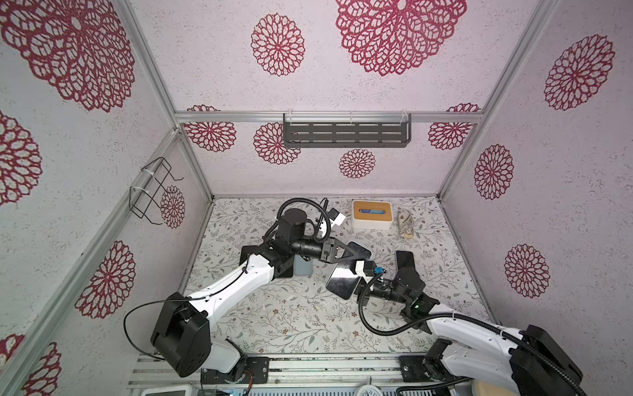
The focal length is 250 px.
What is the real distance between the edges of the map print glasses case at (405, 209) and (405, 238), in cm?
14.7
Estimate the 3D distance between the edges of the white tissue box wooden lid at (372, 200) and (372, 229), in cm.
13.7
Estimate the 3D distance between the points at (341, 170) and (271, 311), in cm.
69.9
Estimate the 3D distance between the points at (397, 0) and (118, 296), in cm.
115.8
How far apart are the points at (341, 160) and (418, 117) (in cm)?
35.7
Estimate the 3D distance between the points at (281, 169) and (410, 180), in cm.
64.2
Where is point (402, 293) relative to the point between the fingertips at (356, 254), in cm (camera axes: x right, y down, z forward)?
10.6, 9.1, -4.8
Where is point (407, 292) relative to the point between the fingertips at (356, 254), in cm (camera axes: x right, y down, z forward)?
11.7, 8.5, -5.8
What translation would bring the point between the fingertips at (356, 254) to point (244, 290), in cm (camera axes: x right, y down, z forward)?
-26.0, 5.3, -15.2
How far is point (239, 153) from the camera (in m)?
1.083
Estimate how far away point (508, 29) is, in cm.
75.1
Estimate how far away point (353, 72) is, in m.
0.841
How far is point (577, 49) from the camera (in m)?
0.630
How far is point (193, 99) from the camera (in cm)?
90.3
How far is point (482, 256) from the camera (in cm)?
101.0
